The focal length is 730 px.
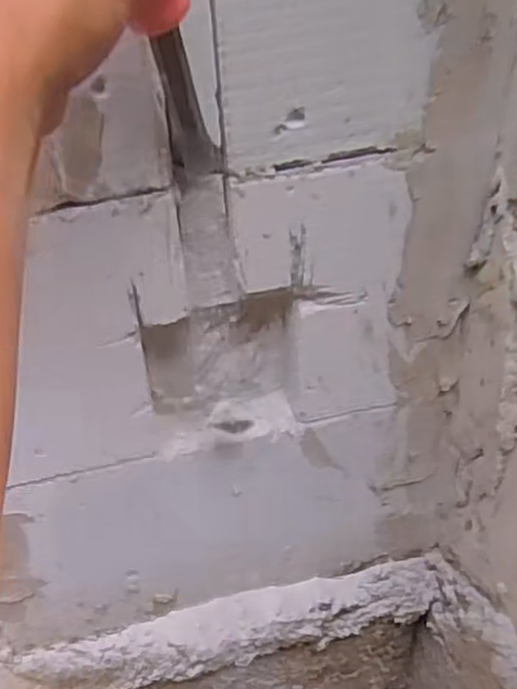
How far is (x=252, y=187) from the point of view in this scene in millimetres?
519

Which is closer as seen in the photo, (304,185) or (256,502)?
(304,185)

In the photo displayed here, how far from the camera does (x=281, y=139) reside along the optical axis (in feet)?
1.684

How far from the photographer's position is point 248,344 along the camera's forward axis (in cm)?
60.2

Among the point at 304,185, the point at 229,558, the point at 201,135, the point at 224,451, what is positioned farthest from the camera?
the point at 229,558

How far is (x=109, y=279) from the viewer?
514 millimetres

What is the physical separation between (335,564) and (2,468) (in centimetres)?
50.0

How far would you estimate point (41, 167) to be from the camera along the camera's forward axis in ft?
1.547

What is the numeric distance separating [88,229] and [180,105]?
0.316 ft

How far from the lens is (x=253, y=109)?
500mm

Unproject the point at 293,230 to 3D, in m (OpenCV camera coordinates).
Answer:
(0.022, -0.073, 0.542)

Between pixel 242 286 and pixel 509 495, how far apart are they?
0.278 metres

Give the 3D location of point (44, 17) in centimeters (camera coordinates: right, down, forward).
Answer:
(-8.0, -11.5, 29.6)

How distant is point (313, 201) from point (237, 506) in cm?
25.7

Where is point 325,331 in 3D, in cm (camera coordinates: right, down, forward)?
(5.0, -0.5, 58.5)

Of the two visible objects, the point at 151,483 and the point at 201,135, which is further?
the point at 151,483

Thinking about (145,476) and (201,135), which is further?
(145,476)

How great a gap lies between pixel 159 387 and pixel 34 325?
0.426 feet

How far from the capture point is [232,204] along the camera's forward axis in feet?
1.723

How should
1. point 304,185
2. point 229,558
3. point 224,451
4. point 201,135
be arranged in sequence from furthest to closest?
point 229,558 > point 224,451 > point 304,185 > point 201,135

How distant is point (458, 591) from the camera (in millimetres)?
691

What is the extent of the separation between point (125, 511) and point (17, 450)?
0.114 m

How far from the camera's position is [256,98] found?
498mm
